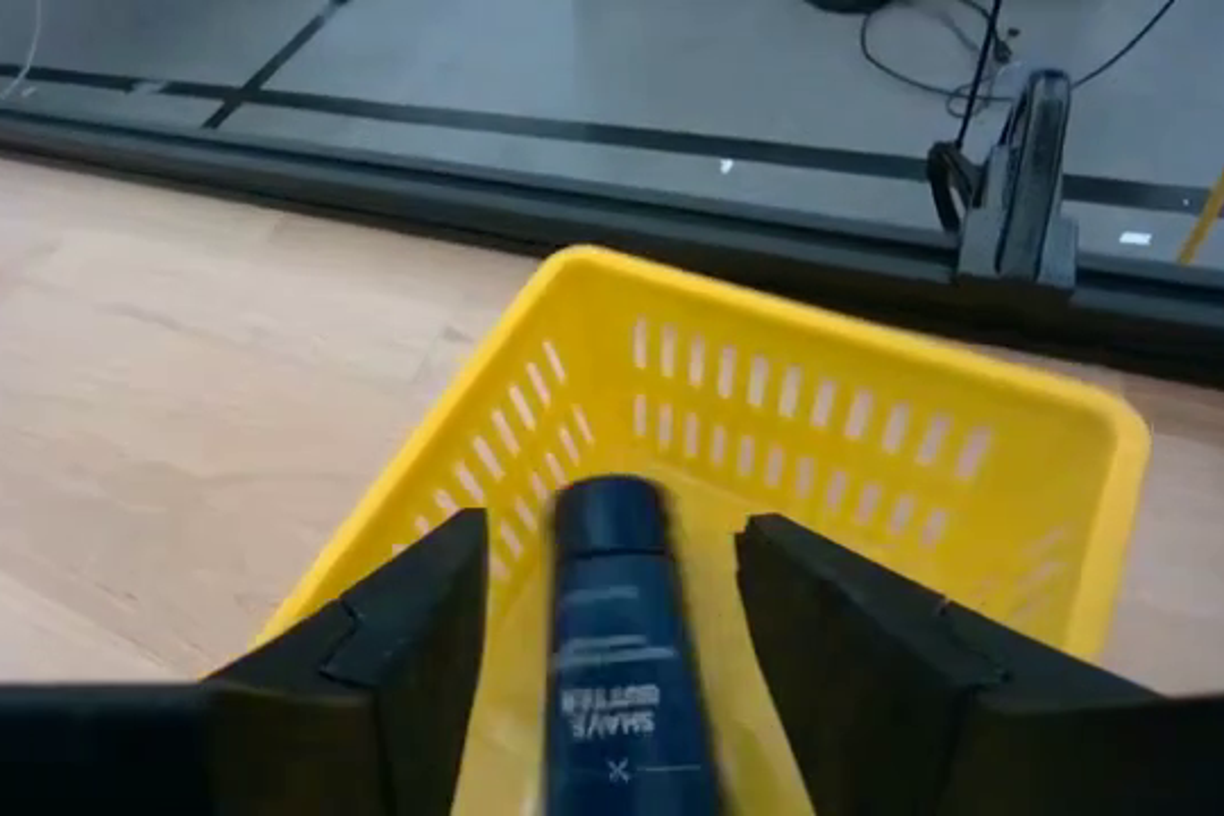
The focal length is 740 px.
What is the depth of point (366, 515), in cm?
13.6
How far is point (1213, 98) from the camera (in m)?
1.260
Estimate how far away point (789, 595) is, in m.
0.088
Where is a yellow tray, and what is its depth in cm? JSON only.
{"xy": [878, 431], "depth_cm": 14.8}
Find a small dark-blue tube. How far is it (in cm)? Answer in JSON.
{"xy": [610, 601], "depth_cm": 14.2}
